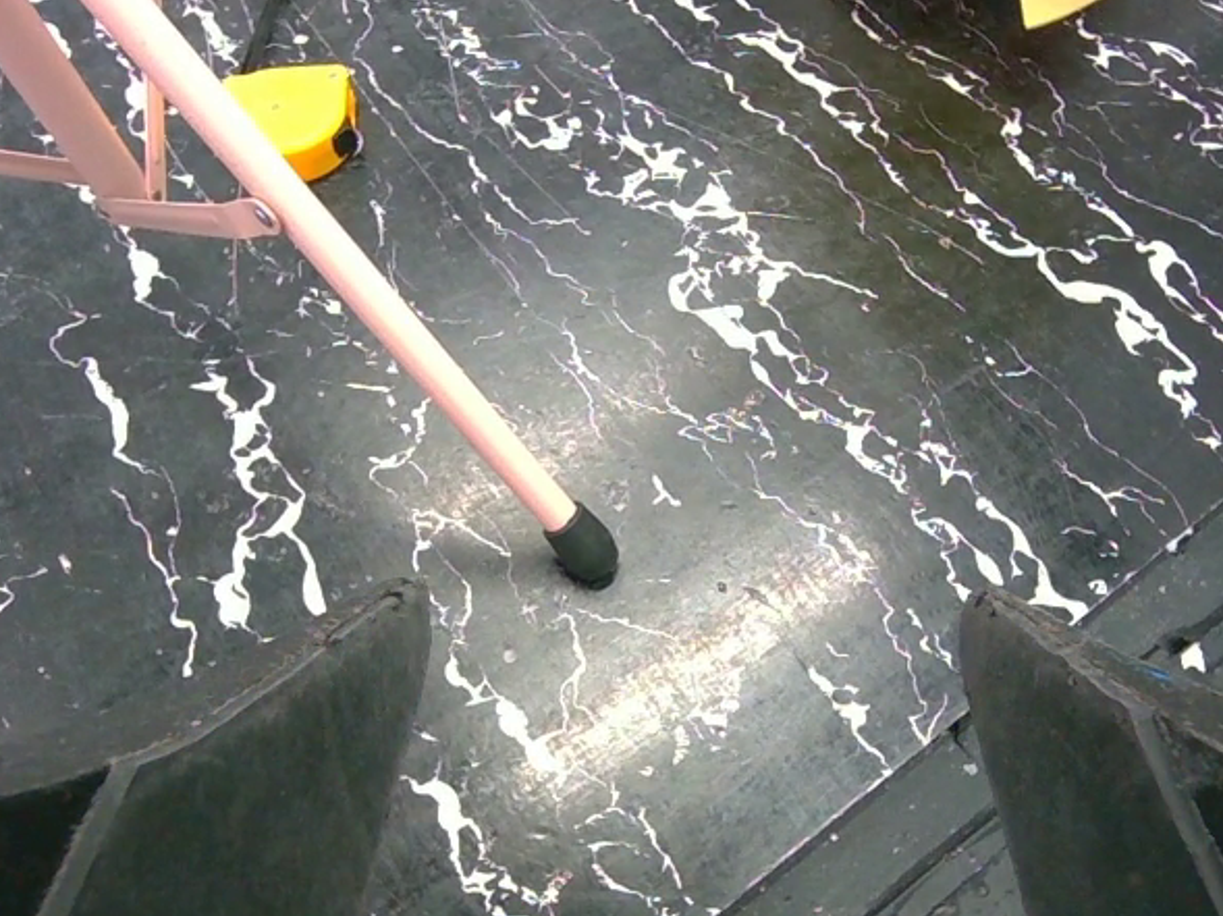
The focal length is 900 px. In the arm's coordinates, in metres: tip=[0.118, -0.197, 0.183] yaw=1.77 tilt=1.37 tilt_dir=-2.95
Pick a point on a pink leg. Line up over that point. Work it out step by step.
Pink leg: pixel (136, 38)
Spot straight below the gripper: (663, 791)
Offset right in the image ≈ -0.137 m
Offset up in the image ≈ 0.146 m
Image right, in the arm's axes = (cos(yaw), sin(yaw)) = (cos(1.77), sin(1.77)) = (-0.198, 0.980)
Image up, in the arm's axes = (-sin(yaw), cos(yaw)) = (-0.980, -0.198)
Move = offset right × image right + offset up × image up = -0.137 × (-0.198, 0.980) + 0.146 × (-0.980, -0.198) = (-0.116, -0.163) m
Target = tip + move = (0.118, -0.197) + (-0.116, -0.163) = (0.002, -0.360) m
Length of the move = √((-0.116)² + (-0.163)²) = 0.200 m
Lined up already (within 0.02 m)? 0.200 ≥ 0.02, so no
